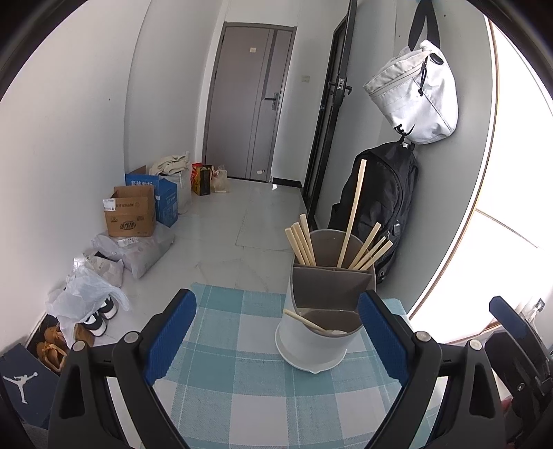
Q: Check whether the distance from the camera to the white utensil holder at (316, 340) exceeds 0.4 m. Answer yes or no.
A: No.
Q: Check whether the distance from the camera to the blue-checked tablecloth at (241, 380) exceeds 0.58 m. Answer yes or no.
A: No.
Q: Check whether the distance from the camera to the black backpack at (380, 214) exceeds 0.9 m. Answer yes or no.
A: No.
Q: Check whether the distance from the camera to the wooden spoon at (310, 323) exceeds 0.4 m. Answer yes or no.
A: No.
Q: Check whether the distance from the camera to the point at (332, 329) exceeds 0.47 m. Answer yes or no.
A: No.
